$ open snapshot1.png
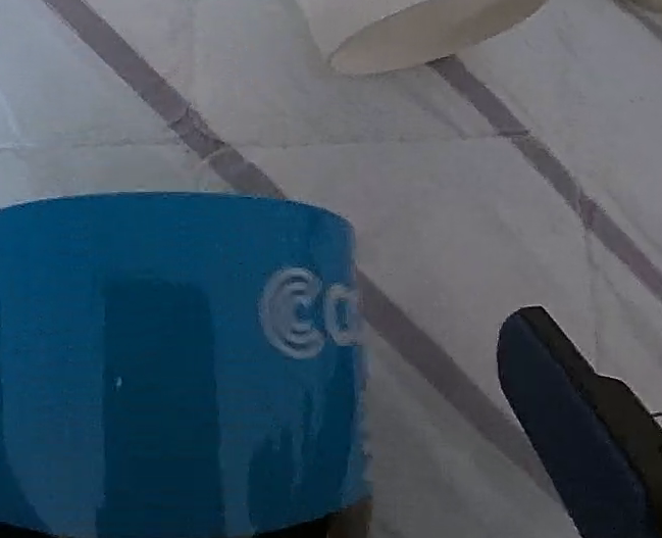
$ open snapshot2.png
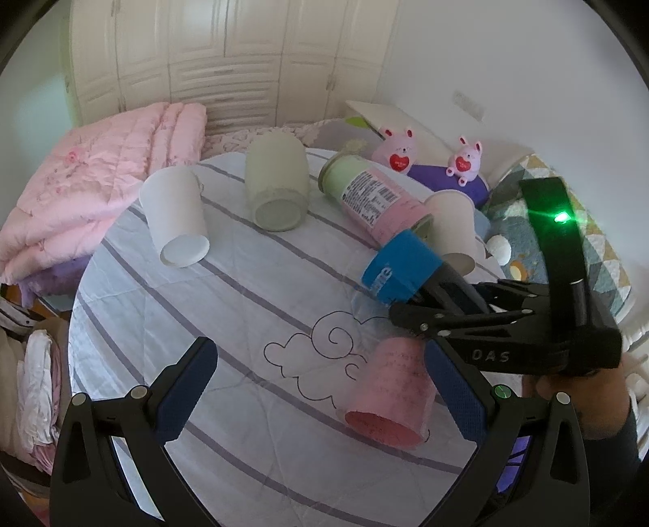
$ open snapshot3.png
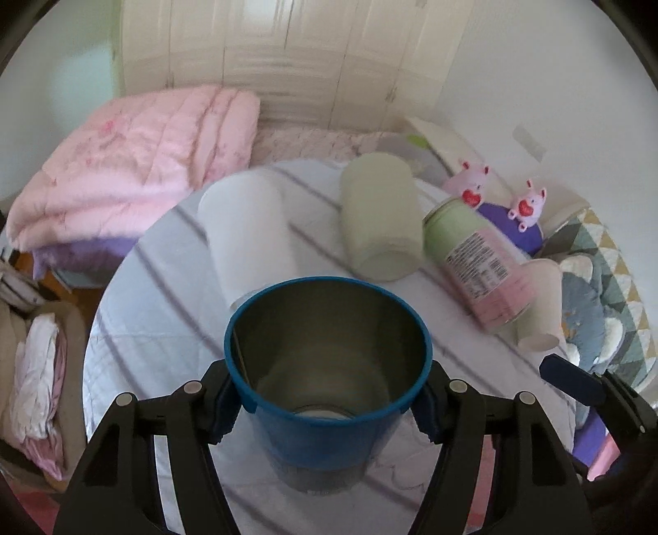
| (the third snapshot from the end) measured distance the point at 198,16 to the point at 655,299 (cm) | 14.2 |
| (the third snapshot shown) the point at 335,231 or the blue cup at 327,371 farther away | point at 335,231 |
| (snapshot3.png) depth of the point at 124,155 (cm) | 51.9 |
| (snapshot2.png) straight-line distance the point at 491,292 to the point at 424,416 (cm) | 12.3 |
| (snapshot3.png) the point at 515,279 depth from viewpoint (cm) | 17.8 |
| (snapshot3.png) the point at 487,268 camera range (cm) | 19.1 |
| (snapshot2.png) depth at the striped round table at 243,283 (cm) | 22.8 |
